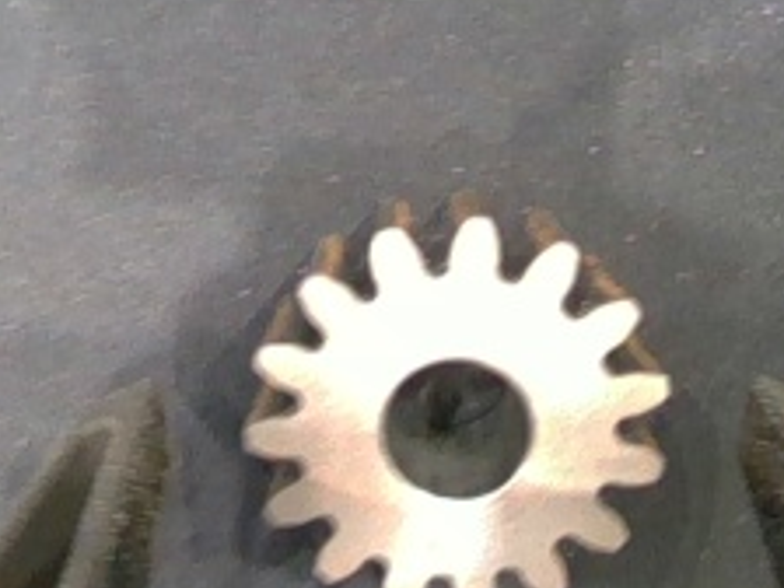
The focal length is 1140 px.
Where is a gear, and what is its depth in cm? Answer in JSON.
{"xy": [446, 320], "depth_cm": 10.9}
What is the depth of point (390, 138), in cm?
12.5
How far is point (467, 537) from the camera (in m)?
0.116
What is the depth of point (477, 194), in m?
0.127
